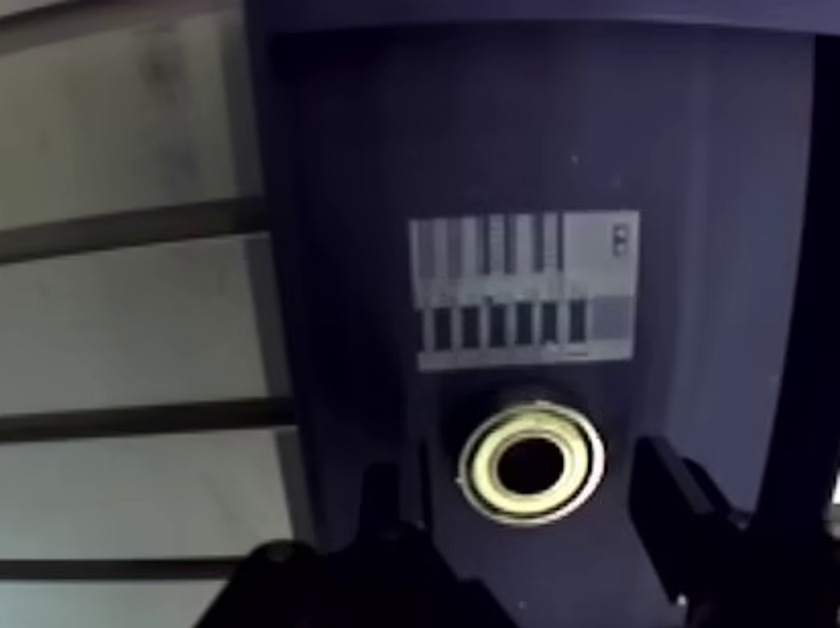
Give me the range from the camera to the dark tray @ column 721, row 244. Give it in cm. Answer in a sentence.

The camera is separated from the dark tray @ column 721, row 244 by 16.3 centimeters.

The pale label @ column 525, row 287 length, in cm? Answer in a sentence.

End to end, the pale label @ column 525, row 287 spans about 5.0 centimeters.

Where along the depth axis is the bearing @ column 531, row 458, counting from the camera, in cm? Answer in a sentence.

The distance from the camera to the bearing @ column 531, row 458 is 18.0 centimeters.

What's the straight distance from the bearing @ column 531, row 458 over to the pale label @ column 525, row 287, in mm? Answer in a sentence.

In the real scene, the bearing @ column 531, row 458 and the pale label @ column 525, row 287 are separated by 40 millimeters, point to point.

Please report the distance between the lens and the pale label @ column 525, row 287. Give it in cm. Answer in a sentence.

In camera coordinates, the pale label @ column 525, row 287 has a depth of 16.8 centimeters.

